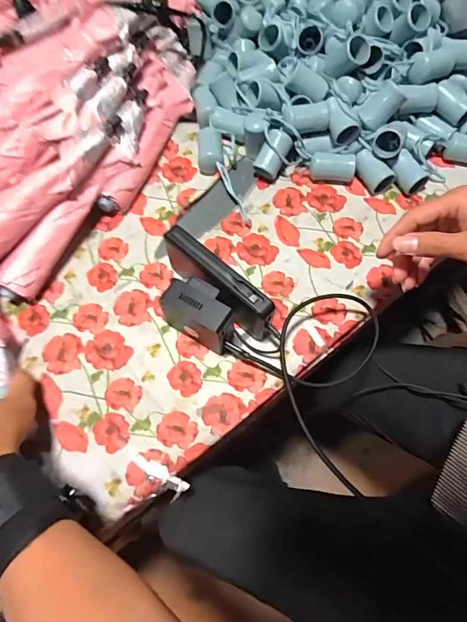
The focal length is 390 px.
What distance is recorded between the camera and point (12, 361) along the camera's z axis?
42.6cm

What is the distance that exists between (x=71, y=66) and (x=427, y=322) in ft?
3.853

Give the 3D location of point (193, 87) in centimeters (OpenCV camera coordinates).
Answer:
(-6.3, -35.4, 61.5)

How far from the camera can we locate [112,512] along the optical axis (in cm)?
38.9

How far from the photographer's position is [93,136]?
0.478 metres

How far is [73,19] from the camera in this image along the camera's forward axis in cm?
54.1

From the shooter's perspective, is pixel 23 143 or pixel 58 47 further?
pixel 58 47

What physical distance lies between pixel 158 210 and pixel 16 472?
1.207 feet

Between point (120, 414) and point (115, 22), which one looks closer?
point (120, 414)

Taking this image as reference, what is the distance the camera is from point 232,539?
420 mm

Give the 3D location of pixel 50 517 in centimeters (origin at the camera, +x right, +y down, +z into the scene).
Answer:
(-13.0, 14.6, 27.5)

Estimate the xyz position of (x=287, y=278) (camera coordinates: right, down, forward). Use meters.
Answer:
(0.069, -0.042, 0.499)

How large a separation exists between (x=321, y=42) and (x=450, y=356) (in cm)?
48.2

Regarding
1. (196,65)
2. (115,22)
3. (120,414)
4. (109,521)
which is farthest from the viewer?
(196,65)

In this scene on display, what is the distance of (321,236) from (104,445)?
0.372 m

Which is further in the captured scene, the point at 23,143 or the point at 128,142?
the point at 128,142

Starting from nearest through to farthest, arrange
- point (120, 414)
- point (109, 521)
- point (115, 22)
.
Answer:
1. point (109, 521)
2. point (120, 414)
3. point (115, 22)

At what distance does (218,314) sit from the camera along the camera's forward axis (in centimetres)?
40.1

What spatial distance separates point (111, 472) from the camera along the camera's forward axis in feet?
1.323

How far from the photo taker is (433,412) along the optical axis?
0.496m

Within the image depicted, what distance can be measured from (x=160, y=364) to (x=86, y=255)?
183 mm

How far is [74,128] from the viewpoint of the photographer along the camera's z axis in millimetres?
491

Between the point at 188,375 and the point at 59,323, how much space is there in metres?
0.172
